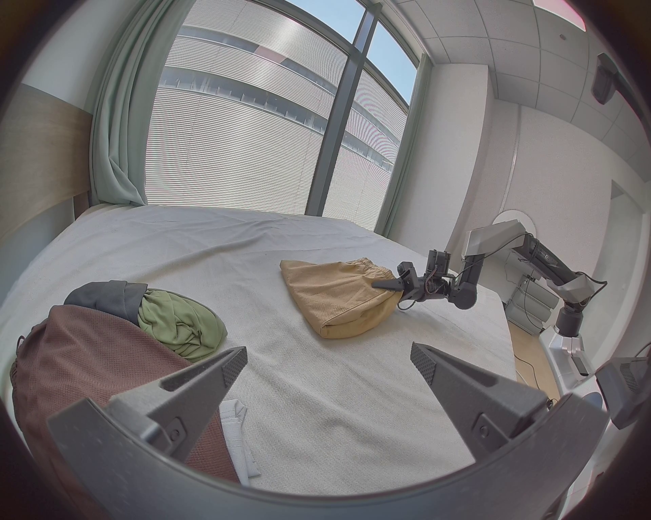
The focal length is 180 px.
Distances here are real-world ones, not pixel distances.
The distance from point (394, 310) to point (389, 264) is 0.365 metres.
The distance from the camera to point (389, 264) comes out to 0.751 metres.
Point (374, 283) lies at a distance from point (201, 352) of about 0.340 metres.
